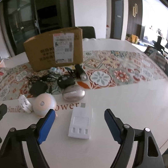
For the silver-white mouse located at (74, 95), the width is 6.1 cm.
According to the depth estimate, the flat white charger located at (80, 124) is 16.6 cm from the camera.
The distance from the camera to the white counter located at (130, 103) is 20.5 cm.
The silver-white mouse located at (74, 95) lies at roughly 20.5 cm from the camera.
